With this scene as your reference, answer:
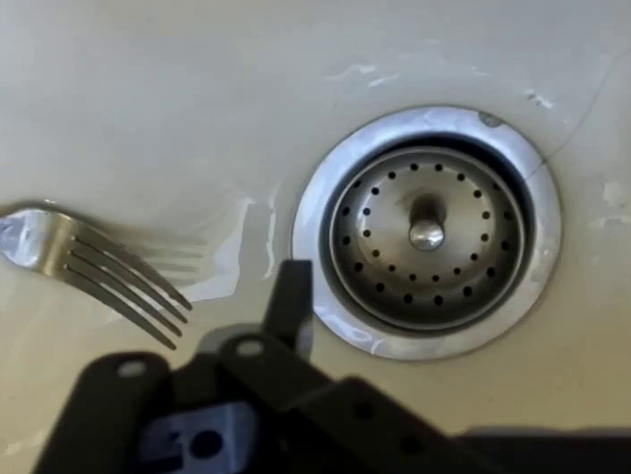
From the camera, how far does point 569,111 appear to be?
24.0 centimetres

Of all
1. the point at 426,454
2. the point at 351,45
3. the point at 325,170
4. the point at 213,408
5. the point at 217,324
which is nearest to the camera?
the point at 426,454

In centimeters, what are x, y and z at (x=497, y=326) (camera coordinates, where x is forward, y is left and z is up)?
(27.7, -7.8, -3.8)

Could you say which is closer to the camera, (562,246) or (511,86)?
(511,86)

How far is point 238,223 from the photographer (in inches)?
9.94

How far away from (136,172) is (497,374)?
173 mm

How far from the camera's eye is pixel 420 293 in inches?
10.77

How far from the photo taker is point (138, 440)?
3.72 inches

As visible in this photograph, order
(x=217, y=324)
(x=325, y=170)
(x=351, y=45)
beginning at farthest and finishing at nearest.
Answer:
(x=217, y=324), (x=325, y=170), (x=351, y=45)

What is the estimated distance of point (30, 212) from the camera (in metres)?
0.240

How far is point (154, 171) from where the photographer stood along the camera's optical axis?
0.242 m

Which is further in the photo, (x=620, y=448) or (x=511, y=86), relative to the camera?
(x=511, y=86)

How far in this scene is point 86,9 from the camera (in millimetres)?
218

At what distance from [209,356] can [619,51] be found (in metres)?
0.194

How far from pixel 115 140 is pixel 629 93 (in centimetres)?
19.0

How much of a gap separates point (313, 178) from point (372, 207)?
0.090ft

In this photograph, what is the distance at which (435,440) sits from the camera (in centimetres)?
8.6

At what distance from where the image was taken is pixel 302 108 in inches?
9.28

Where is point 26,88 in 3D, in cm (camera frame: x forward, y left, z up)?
(22.7, 9.7, 5.0)

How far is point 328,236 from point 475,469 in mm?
185

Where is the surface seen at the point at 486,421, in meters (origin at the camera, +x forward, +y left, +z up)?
(0.293, -0.077, -0.083)

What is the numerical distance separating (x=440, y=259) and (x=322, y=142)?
2.80 inches
